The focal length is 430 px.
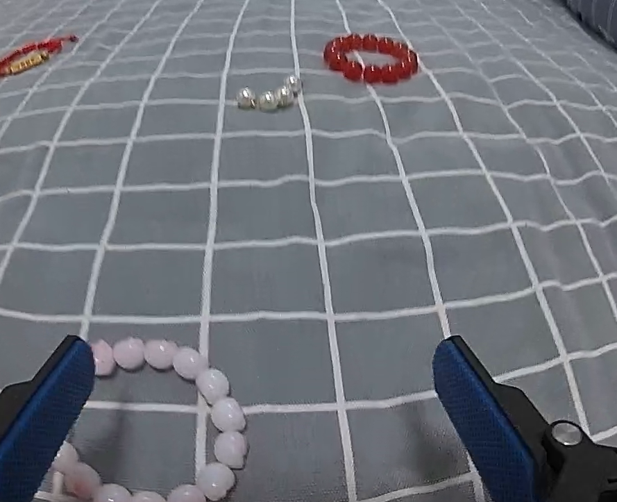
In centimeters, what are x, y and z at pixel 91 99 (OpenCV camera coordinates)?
(-14.3, -10.0, 24.6)

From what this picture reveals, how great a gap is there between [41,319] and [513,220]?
0.746ft

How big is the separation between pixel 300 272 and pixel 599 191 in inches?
7.73

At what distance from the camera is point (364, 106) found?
0.256 metres

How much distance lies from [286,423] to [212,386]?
29mm

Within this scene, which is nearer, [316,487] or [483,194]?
[316,487]

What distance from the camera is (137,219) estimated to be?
0.620 ft

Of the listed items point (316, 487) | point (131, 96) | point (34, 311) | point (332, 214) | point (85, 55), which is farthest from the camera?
point (85, 55)

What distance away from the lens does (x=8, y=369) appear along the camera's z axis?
135 millimetres

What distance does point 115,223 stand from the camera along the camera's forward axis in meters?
0.186

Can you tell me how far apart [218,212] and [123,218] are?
0.150ft

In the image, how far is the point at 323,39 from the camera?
1.054 feet

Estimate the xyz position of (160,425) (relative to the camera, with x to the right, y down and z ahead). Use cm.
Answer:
(-4.9, 6.1, 13.2)

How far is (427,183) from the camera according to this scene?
0.215 metres

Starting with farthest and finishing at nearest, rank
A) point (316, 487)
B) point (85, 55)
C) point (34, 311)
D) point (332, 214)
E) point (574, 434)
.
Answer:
point (85, 55), point (332, 214), point (34, 311), point (316, 487), point (574, 434)

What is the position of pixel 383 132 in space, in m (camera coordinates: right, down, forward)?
(0.044, -0.068, 0.240)

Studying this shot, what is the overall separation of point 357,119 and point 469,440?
19.8 cm

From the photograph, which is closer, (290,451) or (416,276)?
(290,451)

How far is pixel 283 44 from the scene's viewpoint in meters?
0.309

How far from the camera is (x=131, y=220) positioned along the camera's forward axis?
0.619ft

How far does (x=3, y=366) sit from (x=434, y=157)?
0.775ft

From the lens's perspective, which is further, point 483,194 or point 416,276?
point 483,194

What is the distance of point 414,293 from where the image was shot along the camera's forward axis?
177mm
